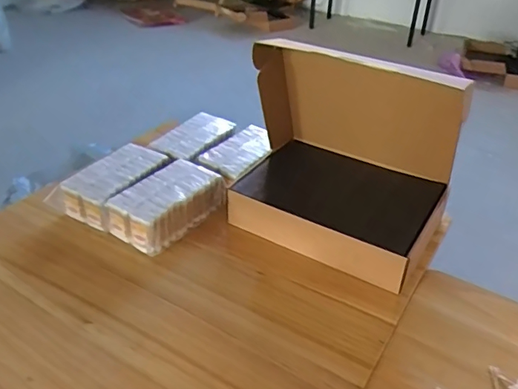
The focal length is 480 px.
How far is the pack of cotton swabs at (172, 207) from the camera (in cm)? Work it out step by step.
Edges: (116, 237), (220, 175)
Physical size ≈ 23.7 cm
Apparent size = sqrt((220 - 116)^2 + (237 - 175)^2) = 121 px
Distance from the camera = focal length * physical size / apparent size = 480 * 23.7 / 121 = 94.0 cm
